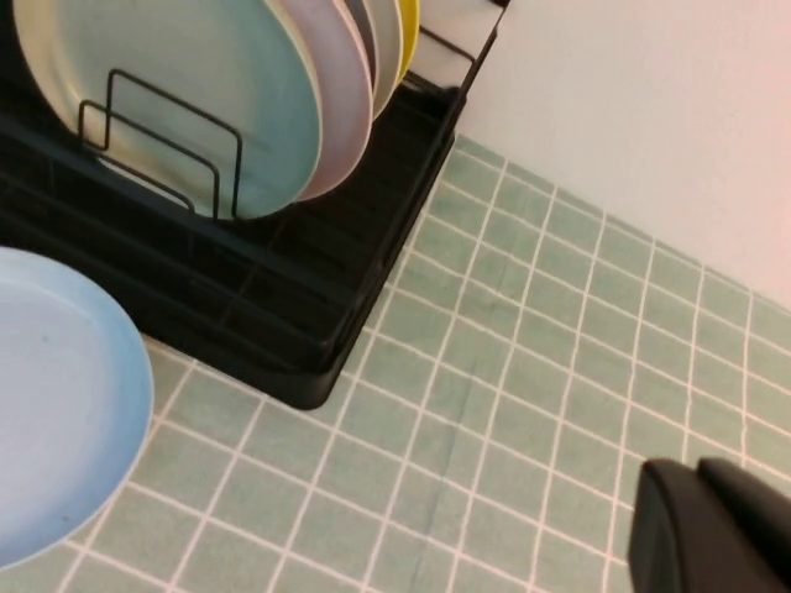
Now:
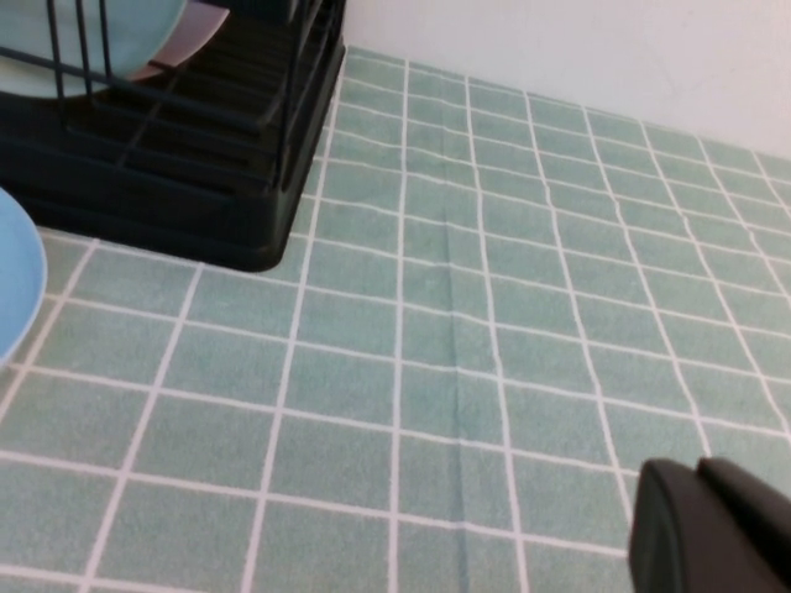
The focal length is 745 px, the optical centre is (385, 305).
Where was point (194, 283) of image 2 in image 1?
[256, 416]
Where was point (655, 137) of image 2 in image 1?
[708, 291]
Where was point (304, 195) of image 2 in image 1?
[364, 329]
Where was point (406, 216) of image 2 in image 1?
[441, 364]
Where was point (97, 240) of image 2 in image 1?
[195, 361]
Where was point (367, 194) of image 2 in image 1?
[418, 333]
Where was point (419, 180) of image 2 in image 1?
[464, 326]
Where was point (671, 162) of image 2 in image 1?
[711, 325]
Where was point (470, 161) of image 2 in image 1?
[520, 301]
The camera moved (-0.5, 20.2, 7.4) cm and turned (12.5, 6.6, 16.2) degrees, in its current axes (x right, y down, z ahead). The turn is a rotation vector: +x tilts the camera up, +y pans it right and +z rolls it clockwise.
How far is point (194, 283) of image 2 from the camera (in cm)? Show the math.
Same point in image 1: (256, 416)
Lens distortion: small
With the camera's turn undone = (256, 416) rotated by (-12.5, -6.6, -16.2) degrees = (219, 642)
Parallax in y = 642 − 283 = 359 px
Pixels from centre = 642 − 305 = 337 px
Depth = (focal length × move down − pixels from centre × move ahead) ÷ parallax = (745 × 20.2 − 337 × 7.4) ÷ 359 = (15049 − 2493.8) ÷ 359 = 12555.2 ÷ 359 = 35.0 cm
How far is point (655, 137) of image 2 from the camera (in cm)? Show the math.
Same point in image 1: (708, 291)
Lens distortion: small
With the camera's turn undone = (708, 291) rotated by (-12.5, -6.6, -16.2) degrees = (620, 375)
Parallax in y = 375 − 137 = 238 px
Pixels from centre = 375 − 305 = 70 px
Depth = (focal length × move down − pixels from centre × move ahead) ÷ parallax = (745 × 20.2 − 70 × 7.4) ÷ 238 = (15049 − 518) ÷ 238 = 14531 ÷ 238 = 61.1 cm
